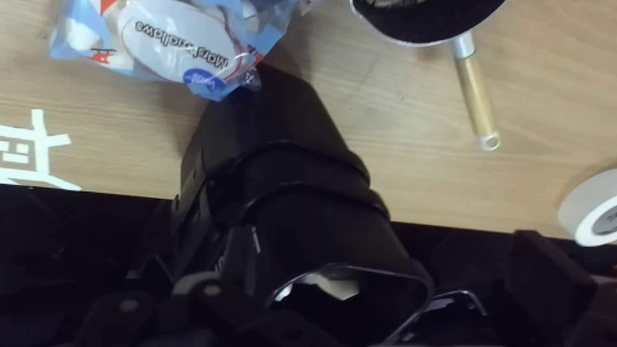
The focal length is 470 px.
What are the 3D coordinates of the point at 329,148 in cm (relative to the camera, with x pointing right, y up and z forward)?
(1.6, 1.9, 37.4)

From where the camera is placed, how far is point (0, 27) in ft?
1.34

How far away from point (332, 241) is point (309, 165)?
0.256 ft

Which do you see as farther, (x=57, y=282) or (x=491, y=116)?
(x=57, y=282)

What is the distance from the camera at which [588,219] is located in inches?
28.92

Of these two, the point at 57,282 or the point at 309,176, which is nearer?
the point at 309,176

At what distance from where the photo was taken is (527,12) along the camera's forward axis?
0.53 m

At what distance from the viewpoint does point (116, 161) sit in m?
0.53

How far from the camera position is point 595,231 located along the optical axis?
78.4 centimetres

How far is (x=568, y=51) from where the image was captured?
0.58 meters

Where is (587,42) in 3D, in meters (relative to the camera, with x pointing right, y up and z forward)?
(0.335, 0.157, 0.579)

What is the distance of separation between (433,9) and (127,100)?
1.048ft

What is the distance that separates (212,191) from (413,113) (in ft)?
1.04

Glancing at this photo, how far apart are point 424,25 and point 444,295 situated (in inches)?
54.06

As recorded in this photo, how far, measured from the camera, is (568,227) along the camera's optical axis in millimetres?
775

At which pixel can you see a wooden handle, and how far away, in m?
[475, 96], 0.491 m

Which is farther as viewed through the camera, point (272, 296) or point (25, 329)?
point (25, 329)

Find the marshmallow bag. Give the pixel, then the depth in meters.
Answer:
[169,26], 0.369 meters

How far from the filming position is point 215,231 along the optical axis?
0.33 metres
